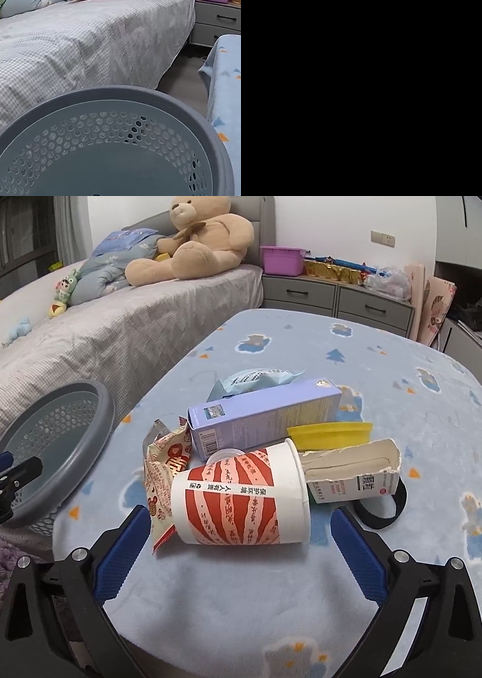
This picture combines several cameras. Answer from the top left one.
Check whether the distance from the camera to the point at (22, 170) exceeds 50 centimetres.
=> no
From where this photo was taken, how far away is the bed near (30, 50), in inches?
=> about 14.9 inches
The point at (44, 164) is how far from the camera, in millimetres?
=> about 287 millimetres
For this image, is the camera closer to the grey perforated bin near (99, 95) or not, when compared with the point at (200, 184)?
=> no
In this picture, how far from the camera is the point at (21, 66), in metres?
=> about 0.345 metres
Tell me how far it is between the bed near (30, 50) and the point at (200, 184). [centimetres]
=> about 36.5 centimetres
